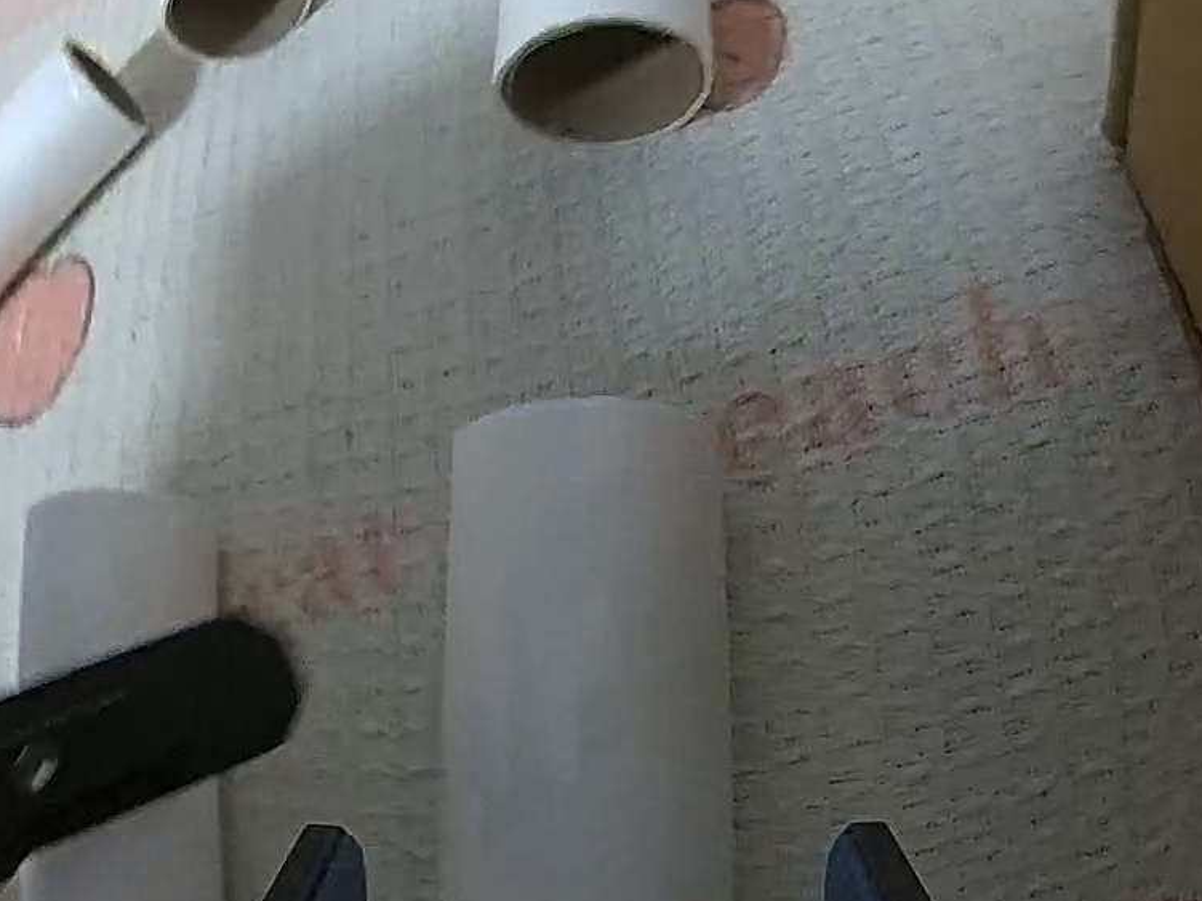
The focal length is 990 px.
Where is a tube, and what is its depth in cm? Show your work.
Pixel: (586, 735)
Endpoints: (444, 740), (730, 740)
Size in the image = 730 − 444 = 286 px
Real size ≈ 4.2 cm
Distance = focal length × real size / size in the image = 990 × 4.2 / 286 = 14.5 cm
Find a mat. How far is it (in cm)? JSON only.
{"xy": [903, 119], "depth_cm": 16.9}
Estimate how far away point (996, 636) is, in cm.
14.8
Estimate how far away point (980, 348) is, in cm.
15.7
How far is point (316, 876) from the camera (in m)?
0.101
